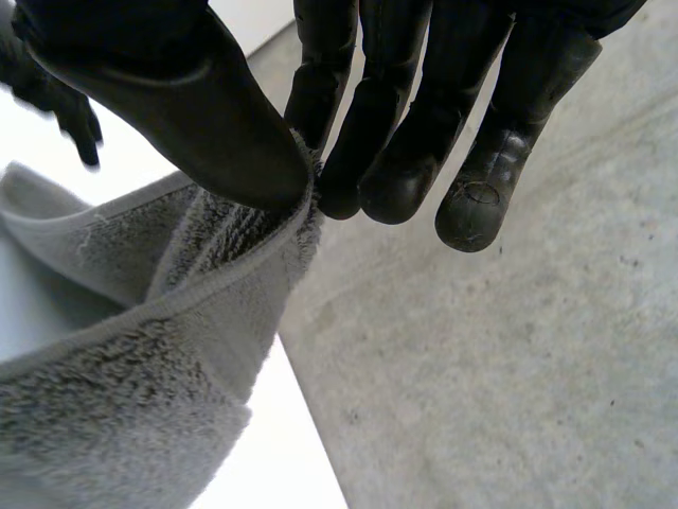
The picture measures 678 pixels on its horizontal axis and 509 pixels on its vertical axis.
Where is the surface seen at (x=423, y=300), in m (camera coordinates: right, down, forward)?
(0.149, 0.084, 0.710)

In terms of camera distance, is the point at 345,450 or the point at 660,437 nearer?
the point at 660,437

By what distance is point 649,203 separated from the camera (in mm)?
606

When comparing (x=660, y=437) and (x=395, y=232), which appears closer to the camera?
(x=660, y=437)

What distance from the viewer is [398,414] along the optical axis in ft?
2.280

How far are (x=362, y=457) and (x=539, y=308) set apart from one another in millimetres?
381

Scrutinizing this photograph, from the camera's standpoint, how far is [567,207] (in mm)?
648

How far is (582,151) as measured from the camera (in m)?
0.653

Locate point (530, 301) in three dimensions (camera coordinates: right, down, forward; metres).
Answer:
(0.303, 0.079, 0.646)

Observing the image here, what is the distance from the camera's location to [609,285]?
0.608 metres

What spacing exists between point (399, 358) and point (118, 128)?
2.017 feet

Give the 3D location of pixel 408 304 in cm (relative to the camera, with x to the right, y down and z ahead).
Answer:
(12.5, 9.3, 71.9)

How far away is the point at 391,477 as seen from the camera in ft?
2.240

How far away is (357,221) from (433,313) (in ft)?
0.717

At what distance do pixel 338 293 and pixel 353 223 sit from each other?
13.3 centimetres

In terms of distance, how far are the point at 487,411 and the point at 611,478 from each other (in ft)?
0.574

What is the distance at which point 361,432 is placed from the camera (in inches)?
28.09

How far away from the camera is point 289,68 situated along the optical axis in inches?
35.38

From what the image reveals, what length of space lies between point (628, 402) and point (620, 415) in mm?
21

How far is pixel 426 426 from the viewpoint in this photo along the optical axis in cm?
67.5
